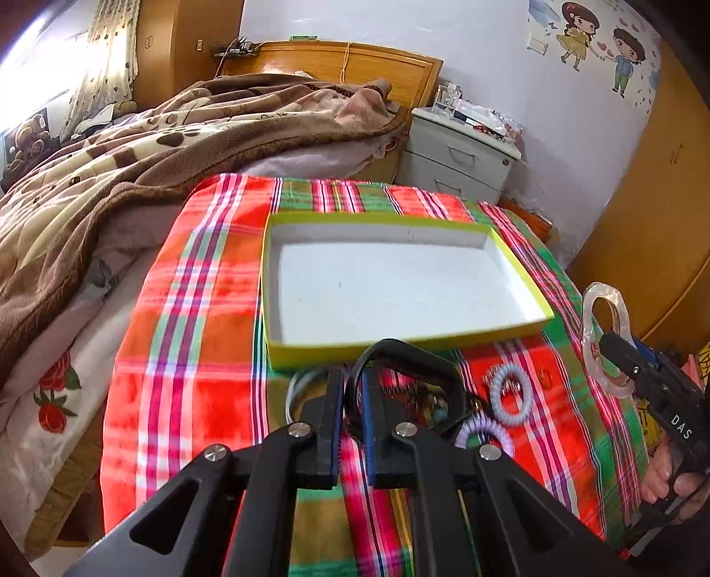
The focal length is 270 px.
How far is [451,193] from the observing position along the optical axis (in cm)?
87.9

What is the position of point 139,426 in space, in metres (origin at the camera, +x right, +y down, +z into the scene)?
(-0.142, 0.081, 0.129)

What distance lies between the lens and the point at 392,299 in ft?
0.80

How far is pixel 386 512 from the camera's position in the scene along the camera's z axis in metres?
0.13

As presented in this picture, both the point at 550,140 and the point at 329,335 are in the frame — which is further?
the point at 550,140

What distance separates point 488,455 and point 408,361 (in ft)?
0.22

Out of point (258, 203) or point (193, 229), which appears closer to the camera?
point (193, 229)

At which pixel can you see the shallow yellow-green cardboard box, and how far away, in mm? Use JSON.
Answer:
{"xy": [524, 280], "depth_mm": 271}

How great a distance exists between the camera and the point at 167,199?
0.33 meters

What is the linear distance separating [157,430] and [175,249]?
181 millimetres

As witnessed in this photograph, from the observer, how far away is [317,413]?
0.09m

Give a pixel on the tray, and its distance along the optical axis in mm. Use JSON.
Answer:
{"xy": [510, 258], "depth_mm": 287}

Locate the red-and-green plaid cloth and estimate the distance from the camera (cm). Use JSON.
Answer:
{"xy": [187, 355], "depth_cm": 17.2}

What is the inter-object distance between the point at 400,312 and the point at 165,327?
0.650ft

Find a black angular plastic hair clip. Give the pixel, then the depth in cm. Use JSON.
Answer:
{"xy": [411, 369], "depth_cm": 12.9}

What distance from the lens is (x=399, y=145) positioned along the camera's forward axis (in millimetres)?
862

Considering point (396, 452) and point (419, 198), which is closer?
point (396, 452)

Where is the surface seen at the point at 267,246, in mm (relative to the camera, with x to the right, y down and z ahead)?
(-74, -52, 230)

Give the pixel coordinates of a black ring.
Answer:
(437, 360)

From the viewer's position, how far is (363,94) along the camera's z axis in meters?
0.72

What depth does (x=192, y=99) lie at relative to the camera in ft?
2.58

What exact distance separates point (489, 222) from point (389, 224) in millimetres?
216
